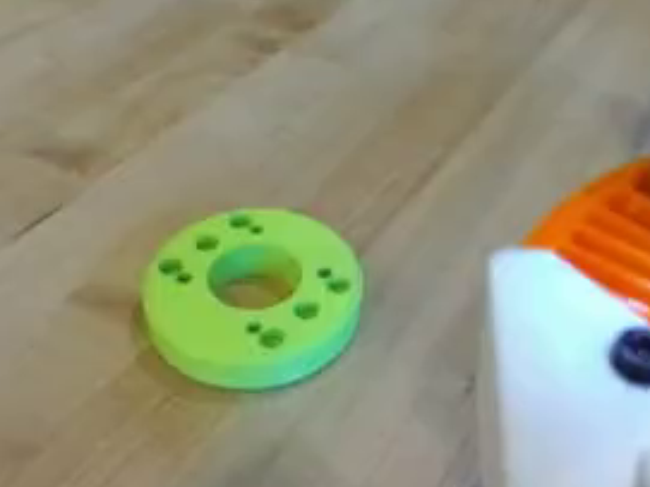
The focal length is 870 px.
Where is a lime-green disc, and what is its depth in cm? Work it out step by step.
Pixel: (250, 281)
Endpoints: (142, 299), (360, 299)
Apparent size = 360 - 142 = 218 px
Physical size ≈ 8.6 cm
Depth = focal length * physical size / apparent size = 870 * 8.6 / 218 = 34.3 cm
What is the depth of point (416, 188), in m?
0.450
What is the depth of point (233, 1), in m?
0.590
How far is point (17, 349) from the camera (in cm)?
34.3
